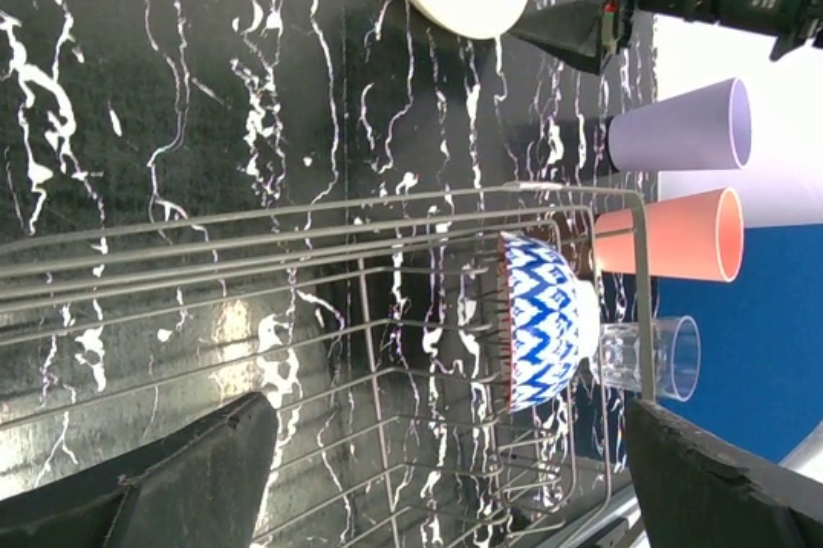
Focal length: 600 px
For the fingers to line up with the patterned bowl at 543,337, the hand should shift 48 millimeters to the right.
